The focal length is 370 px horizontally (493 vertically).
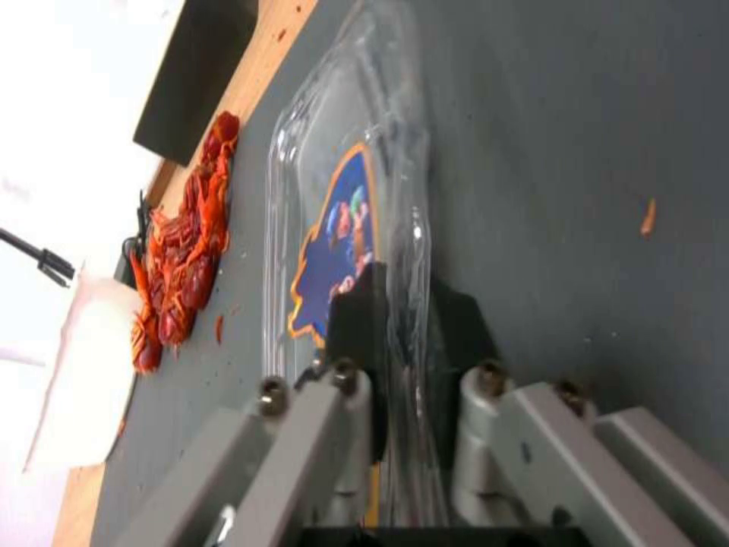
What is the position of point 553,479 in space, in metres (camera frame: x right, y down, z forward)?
(0.035, 0.028, 0.069)

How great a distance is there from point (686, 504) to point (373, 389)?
6.2 centimetres

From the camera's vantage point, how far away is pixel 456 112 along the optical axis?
166mm

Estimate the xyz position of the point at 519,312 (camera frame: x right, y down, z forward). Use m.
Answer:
(0.051, 0.009, 0.122)

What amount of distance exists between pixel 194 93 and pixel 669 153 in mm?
547

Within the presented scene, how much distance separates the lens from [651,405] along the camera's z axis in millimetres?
91

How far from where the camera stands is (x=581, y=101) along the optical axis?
0.405 feet

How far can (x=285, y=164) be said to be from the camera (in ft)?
0.901

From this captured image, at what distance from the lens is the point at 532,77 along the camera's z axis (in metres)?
0.140

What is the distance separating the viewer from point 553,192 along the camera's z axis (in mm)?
123

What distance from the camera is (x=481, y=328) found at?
0.108 metres

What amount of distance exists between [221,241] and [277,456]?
1.015 ft

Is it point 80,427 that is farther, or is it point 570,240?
point 80,427

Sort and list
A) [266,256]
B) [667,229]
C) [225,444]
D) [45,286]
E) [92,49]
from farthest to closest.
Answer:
[45,286] > [92,49] > [266,256] > [667,229] > [225,444]

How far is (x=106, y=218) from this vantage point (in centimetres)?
78.0

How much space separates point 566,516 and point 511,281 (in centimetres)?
7.0

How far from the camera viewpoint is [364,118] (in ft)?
0.628

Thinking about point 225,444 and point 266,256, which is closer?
point 225,444

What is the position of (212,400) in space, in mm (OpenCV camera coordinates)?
(-121, 73, 291)

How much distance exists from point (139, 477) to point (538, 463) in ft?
1.428

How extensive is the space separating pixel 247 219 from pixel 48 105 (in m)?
0.520

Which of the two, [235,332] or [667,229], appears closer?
[667,229]

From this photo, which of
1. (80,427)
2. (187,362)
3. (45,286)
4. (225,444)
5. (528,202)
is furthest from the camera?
(45,286)
